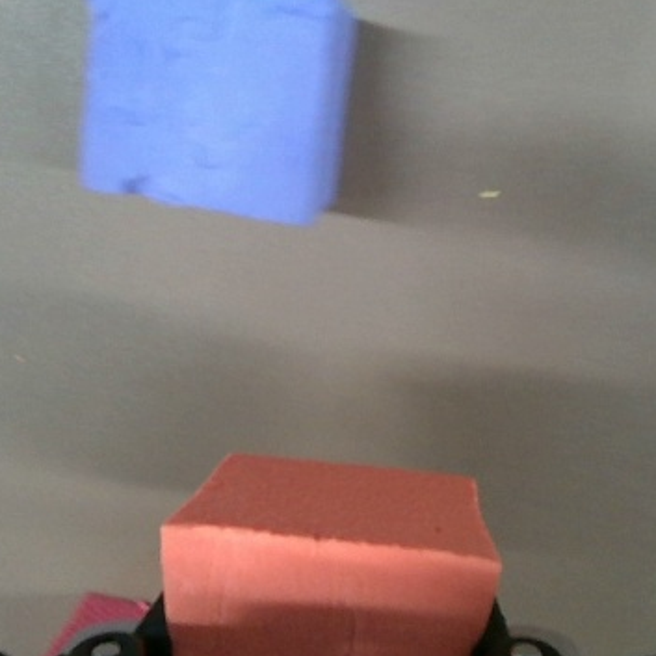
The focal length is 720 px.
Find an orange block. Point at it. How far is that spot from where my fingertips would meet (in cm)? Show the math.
Where the fingertips would meet: at (334, 614), depth ≈ 16.4 cm
Orange block: at (329, 590), depth ≈ 11.9 cm
Ahead = object depth − fingertip depth = 11.9 − 16.4 = -4.5 cm
Right of the fingertips ≈ 0.2 cm
Down from the fingertips ≈ -2.1 cm
Distance = √(ahead² + right² + down²) = √((-4.5)² + 0.2² + (-2.1)²) = 5.0 cm
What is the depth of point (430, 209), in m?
0.24
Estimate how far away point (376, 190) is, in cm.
24.3
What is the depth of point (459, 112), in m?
0.23
